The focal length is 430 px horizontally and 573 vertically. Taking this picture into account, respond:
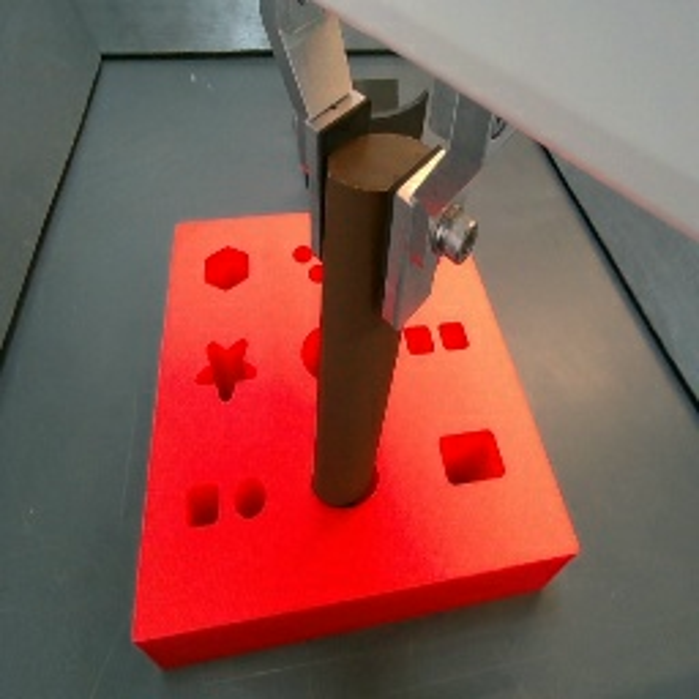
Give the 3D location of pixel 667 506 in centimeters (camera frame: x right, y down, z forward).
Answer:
(22.6, 8.0, 29.3)

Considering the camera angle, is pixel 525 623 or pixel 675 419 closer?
pixel 525 623

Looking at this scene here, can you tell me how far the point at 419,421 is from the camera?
25.8 centimetres

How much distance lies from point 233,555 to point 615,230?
1.362 ft

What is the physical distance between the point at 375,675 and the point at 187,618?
0.11 meters

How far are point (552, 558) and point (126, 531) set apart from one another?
0.25 metres

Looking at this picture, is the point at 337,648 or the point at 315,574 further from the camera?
the point at 337,648

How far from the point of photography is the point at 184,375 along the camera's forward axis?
10.43 inches

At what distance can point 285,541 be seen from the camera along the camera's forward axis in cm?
22.0

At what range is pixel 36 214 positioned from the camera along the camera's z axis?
384 mm

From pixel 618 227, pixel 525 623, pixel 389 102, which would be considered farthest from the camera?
pixel 389 102

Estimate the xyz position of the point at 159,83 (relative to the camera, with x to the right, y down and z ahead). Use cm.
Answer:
(-22.9, -25.5, 53.4)

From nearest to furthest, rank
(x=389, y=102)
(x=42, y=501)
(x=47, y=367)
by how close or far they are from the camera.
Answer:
(x=42, y=501) → (x=47, y=367) → (x=389, y=102)

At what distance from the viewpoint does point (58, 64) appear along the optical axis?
478mm

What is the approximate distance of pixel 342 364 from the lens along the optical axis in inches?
6.49

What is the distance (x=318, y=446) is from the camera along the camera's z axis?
0.693 ft

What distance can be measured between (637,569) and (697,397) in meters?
0.14

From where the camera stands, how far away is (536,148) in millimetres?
505

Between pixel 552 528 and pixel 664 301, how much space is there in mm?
239

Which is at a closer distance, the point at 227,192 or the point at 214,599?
the point at 214,599

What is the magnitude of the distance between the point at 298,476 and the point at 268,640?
0.07 m

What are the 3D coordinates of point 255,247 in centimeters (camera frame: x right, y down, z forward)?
(-6.5, -6.0, 32.4)

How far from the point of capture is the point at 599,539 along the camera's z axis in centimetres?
27.9
